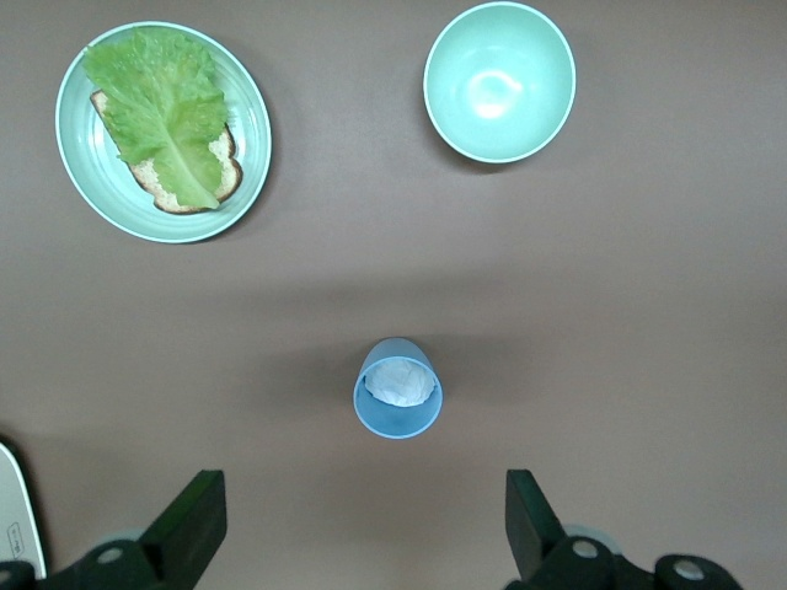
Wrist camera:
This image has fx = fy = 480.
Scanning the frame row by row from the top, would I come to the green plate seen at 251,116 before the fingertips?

Yes.

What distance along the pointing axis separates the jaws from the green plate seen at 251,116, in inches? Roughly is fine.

Approximately 12 in.

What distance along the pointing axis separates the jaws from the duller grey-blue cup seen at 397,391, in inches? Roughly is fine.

Approximately 12 in.

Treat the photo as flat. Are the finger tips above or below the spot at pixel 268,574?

Above.

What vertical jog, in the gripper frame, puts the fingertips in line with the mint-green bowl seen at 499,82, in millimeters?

Up by 248 mm.

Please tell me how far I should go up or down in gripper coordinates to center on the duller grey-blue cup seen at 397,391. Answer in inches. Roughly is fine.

Down by 2 in.

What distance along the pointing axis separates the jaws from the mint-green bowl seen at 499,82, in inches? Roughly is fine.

Approximately 13 in.

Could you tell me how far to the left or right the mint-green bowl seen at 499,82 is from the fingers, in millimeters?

Right by 110 mm.

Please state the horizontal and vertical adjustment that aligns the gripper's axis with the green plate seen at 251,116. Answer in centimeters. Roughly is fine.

Left by 13 cm; up by 21 cm.

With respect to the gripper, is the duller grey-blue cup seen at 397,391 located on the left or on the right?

Right.

